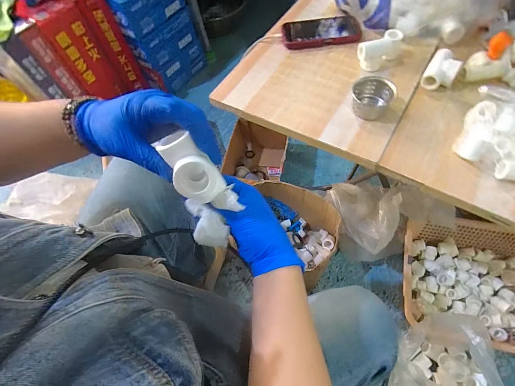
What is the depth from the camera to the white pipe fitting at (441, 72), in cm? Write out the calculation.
Edge pixels: (451, 50), (426, 89)
Real size across the view ~ 8.7 cm
Size in pixels = sqrt((451 - 426)**2 + (89 - 50)**2) = 46 px
Focal length ~ 280 px
Depth = focal length * real size / size in pixels = 280 * 8.7 / 46 = 53.0 cm
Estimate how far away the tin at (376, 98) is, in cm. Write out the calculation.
Edge pixels: (373, 75), (373, 121)
Real size across the view ~ 8.1 cm
Size in pixels = 121 - 75 = 46 px
Depth = focal length * real size / size in pixels = 280 * 8.1 / 46 = 49.3 cm
